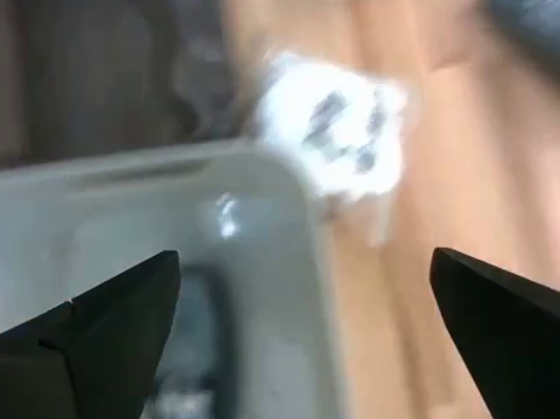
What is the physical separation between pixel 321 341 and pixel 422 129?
13.2 cm

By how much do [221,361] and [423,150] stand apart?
0.163 meters

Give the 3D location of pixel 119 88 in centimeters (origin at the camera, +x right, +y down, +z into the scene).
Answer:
(-9.3, -7.0, 22.5)

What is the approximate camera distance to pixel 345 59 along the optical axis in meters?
0.229

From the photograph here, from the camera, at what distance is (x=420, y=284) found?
0.220m

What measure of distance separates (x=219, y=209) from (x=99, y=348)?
156mm

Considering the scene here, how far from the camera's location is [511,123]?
0.227 metres

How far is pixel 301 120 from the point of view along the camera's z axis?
7.53 inches

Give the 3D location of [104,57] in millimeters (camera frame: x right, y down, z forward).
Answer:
(-102, -88, 227)

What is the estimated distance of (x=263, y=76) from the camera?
22.8cm

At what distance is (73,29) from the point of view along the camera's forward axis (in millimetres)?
228

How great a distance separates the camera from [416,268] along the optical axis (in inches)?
8.67

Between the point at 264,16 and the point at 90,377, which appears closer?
the point at 90,377

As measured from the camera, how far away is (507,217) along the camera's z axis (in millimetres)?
223

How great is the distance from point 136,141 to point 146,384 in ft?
0.544

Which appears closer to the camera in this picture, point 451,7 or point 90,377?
point 90,377

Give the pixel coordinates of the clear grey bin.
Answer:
(134, 231)
